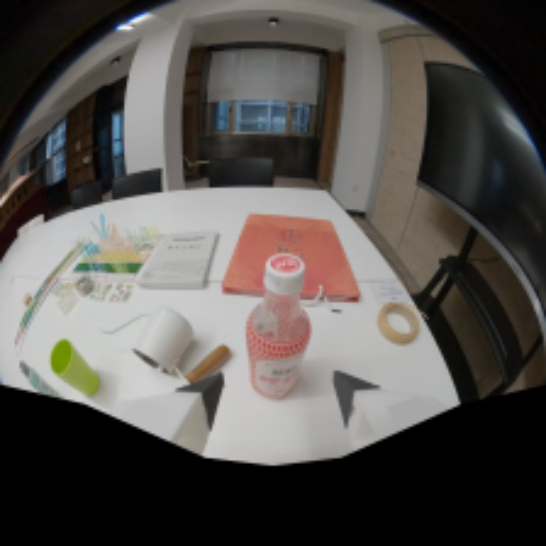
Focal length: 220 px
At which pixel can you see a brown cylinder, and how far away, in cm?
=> (x=208, y=361), 29.0 cm
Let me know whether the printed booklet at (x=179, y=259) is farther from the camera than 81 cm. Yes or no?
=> no
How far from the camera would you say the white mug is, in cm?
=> 26.8 cm
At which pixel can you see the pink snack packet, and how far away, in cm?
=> not in frame
